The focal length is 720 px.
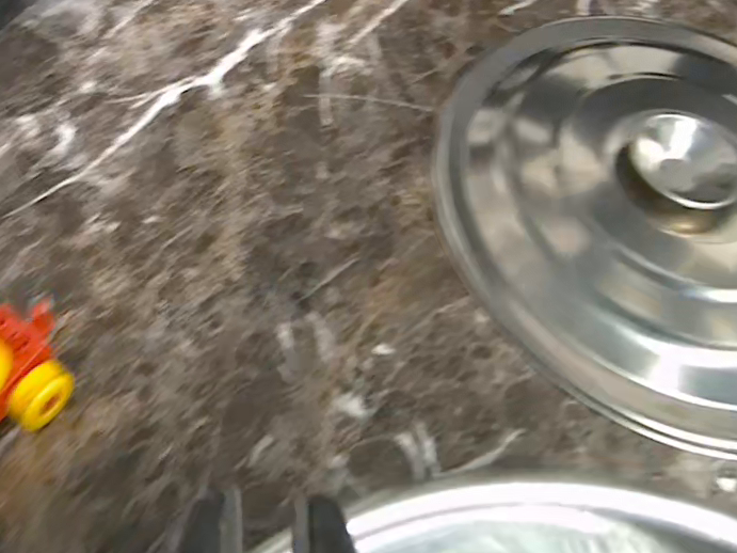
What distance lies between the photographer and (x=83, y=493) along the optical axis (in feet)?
1.076

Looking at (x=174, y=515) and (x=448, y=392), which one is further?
(x=448, y=392)

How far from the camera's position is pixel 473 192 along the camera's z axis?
1.371 feet

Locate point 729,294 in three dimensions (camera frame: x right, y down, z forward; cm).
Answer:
(17.6, 0.3, 39.4)

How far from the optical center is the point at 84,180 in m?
0.397

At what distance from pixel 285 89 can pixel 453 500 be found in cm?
32.3

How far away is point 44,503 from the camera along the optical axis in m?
0.324

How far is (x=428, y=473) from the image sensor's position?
1.159ft

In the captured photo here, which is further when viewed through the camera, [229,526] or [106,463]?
[106,463]

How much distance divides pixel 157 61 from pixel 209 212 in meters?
0.117

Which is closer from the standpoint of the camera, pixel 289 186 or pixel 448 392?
pixel 448 392

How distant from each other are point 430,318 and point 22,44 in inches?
12.19

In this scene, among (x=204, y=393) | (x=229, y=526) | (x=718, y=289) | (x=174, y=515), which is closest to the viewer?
(x=229, y=526)

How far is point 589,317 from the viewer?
38.8 cm

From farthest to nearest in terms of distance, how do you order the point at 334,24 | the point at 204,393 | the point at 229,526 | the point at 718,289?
the point at 334,24, the point at 718,289, the point at 204,393, the point at 229,526

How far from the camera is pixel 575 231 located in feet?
1.317

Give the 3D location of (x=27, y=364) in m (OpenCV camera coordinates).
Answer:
(-0.154, 0.036, 0.318)

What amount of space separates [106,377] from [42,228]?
0.092 meters

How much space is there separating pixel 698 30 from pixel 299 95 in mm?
277

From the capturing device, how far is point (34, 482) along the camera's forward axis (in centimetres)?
32.6

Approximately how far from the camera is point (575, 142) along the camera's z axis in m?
0.421

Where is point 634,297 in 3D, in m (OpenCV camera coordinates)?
(0.130, 0.005, 0.390)

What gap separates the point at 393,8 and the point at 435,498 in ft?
1.267
